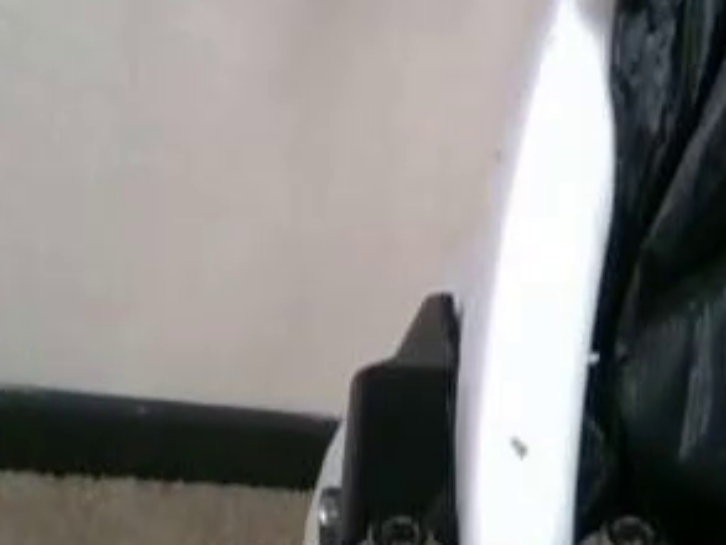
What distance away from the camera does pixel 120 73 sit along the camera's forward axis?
389 millimetres

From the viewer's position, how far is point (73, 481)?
51.1 cm

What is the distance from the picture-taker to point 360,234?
472mm

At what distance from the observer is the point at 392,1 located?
15.79 inches

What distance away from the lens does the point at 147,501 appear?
522 mm

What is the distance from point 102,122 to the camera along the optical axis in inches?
15.77

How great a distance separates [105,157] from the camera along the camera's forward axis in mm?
410

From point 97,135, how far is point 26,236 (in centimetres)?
6.0

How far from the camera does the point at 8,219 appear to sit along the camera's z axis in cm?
41.6

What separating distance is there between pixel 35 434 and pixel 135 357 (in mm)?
72

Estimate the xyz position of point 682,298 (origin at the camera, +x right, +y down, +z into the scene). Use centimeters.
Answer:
(4.9, 0.3, 12.1)

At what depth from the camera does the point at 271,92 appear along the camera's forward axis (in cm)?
41.2

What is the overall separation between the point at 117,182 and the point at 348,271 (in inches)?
5.46

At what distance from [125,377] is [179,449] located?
5.8 centimetres

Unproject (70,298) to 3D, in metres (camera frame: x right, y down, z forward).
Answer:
(-0.161, 0.012, 0.450)

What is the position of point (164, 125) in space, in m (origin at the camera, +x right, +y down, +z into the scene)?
(-0.098, -0.054, 0.408)
